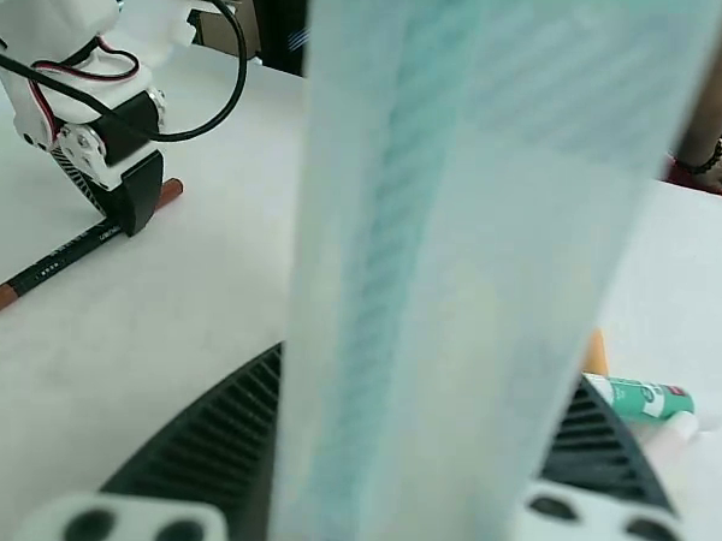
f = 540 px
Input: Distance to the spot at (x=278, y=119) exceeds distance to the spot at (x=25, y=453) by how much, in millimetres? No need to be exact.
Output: 194 mm
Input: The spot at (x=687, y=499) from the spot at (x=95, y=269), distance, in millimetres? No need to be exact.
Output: 315 mm
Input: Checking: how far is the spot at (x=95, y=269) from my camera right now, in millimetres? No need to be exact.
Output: 298 mm
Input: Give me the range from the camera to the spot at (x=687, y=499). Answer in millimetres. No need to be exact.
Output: 247 mm
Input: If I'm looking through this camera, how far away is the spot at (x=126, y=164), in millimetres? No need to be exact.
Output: 282 mm
